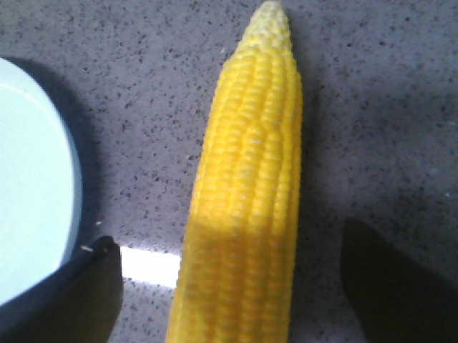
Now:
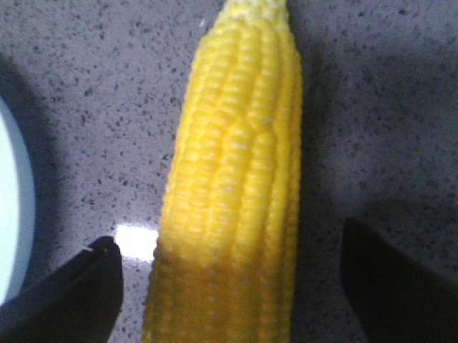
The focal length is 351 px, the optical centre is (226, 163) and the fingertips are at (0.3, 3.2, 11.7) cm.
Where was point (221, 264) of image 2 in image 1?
[240, 228]
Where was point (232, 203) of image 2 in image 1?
[250, 183]
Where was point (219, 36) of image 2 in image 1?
[239, 60]
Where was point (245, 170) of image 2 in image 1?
[259, 159]
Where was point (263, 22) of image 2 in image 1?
[273, 50]
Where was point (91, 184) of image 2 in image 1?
[128, 179]
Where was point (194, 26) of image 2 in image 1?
[216, 52]
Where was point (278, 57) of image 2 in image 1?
[284, 76]
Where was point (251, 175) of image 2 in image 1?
[264, 163]
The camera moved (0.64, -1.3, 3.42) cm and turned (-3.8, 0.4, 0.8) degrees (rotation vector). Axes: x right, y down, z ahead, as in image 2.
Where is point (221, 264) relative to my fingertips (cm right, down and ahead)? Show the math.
In image 1: (240, 228)
Lens distortion: small
Corrected for the turn = (240, 228) rotated by (3.8, -0.4, -0.8) degrees = (238, 204)
Disparity in y = 204 - 264 = -60 px
Pixels from centre = 204 - 163 = 41 px
Depth = (focal length * move down - pixels from centre * move ahead) / disparity = (351 * (-1.3) - 41 * 3.42) / (-60) = (-456.3 - 140.22) / (-60) = -596.52 / (-60) = 9.9 cm
Right of the camera = (x - centre x) * depth / focal length = (221 - 226) * 9.9 / 351 = -0.1 cm
Down from the camera = (y - centre y) * depth / focal length = (264 - 163) * 9.9 / 351 = 2.8 cm
Offset = (right, down, depth) - fingertips = (-0.1, 2.8, 9.9) - (0.3, 3.2, 11.7) = (-0.4, -0.4, -1.8) cm
If I closed now, would that point be between the fingertips? yes
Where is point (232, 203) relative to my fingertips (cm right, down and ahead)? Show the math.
In image 1: (250, 183)
Lens distortion: small
Corrected for the turn = (250, 183) rotated by (3.8, -0.4, -0.8) degrees = (248, 159)
Disparity in y = 159 - 203 = -44 px
Pixels from centre = 159 - 163 = -4 px
Depth = (focal length * move down - pixels from centre * move ahead) / disparity = (351 * (-1.3) - (-4) * 3.42) / (-44) = (-456.3 - (-13.68)) / (-44) = -442.62 / (-44) = 10.1 cm
Right of the camera = (x - centre x) * depth / focal length = (232 - 226) * 10.1 / 351 = 0.2 cm
Down from the camera = (y - centre y) * depth / focal length = (203 - 163) * 10.1 / 351 = 1.2 cm
Offset = (right, down, depth) - fingertips = (0.2, 1.2, 10.1) - (0.3, 3.2, 11.7) = (-0.1, -2.0, -1.6) cm
If I closed now, would that point be between the fingertips? no
